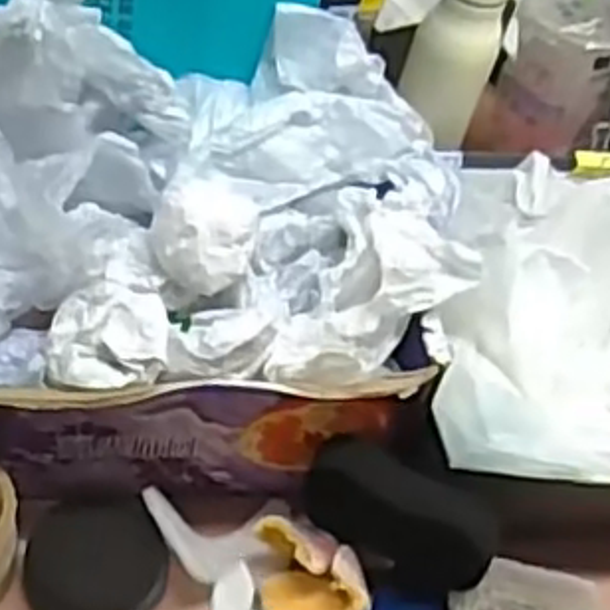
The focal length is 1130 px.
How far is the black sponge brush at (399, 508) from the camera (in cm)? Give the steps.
Edge pixels: (307, 472), (488, 568)
True span across the line of sight ≈ 13.4 cm
Span in the image = √((488 - 307)² + (568 - 472)²) = 205 px
Depth = focal length · true span / span in the image = 1130 · 13.4 / 205 = 73.9 cm
